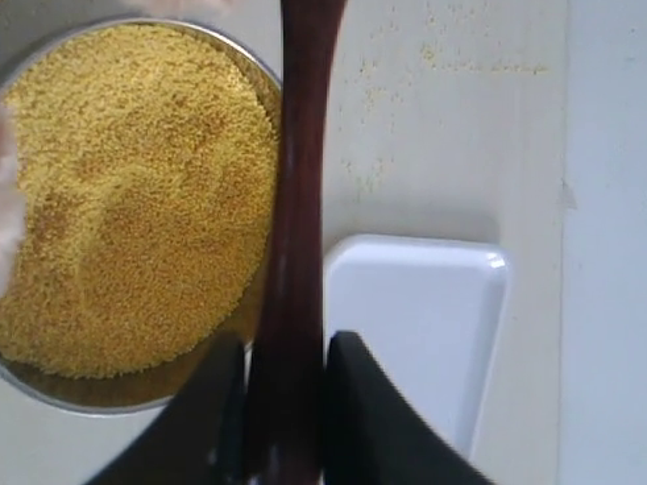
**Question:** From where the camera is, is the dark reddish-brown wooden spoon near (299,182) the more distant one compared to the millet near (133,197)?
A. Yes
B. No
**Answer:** B. No

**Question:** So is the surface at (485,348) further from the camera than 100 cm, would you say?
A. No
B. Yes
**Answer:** A. No

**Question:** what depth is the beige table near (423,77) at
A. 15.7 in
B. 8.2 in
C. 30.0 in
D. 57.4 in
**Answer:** A. 15.7 in

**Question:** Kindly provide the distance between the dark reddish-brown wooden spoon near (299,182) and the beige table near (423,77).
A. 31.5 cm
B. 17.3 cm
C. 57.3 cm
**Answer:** A. 31.5 cm

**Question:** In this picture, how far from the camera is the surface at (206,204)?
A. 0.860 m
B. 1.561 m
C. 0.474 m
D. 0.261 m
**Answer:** D. 0.261 m

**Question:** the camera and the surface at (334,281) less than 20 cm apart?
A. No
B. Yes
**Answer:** A. No

